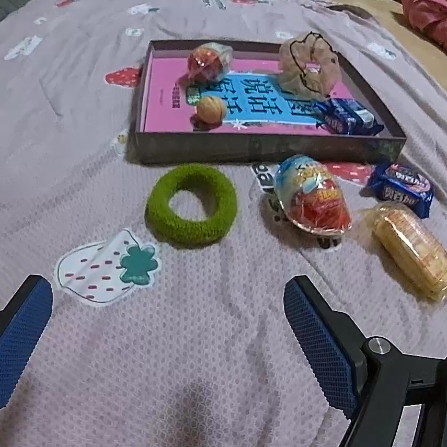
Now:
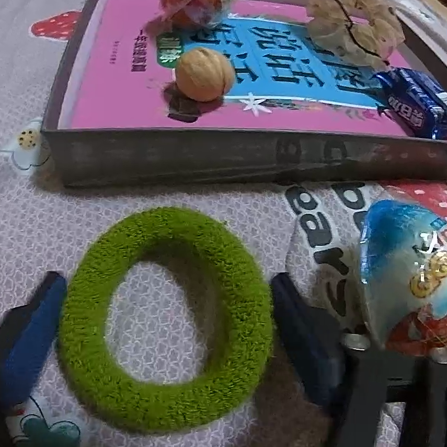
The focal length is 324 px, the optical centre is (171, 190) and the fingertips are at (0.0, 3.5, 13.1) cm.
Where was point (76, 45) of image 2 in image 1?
[142, 92]
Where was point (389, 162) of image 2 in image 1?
[318, 151]
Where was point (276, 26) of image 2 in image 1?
[259, 77]
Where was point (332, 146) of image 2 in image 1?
[280, 142]
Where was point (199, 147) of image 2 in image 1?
[209, 142]
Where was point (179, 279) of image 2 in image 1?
[198, 196]
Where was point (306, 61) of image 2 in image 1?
[274, 99]
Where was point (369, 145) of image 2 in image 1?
[302, 140]
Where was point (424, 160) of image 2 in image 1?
[343, 150]
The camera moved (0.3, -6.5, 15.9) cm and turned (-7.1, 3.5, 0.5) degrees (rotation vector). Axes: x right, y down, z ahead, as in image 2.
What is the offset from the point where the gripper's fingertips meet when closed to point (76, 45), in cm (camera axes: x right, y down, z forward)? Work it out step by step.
Match in image 1: (142, 92)
Lens distortion: too large to triangulate
Depth ≈ 18.3 cm
Right of the camera ≈ -6.0 cm
Down from the camera ≈ -9.1 cm
Offset = (right, down, depth) - fingertips = (-6.0, -9.1, 18.3) - (0.0, 3.5, 13.1) = (-6.0, -12.6, 5.2) cm
Is that point where the fingertips would close? no
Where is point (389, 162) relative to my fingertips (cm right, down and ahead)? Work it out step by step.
Match in image 1: (318, 151)
Lens distortion: too large to triangulate
Depth ≈ 14.8 cm
Right of the camera ≈ 12.0 cm
Down from the camera ≈ -1.5 cm
Offset = (right, down, depth) - fingertips = (12.0, -1.5, 14.8) - (0.0, 3.5, 13.1) = (12.0, -5.0, 1.7) cm
Is that point where the fingertips would close? no
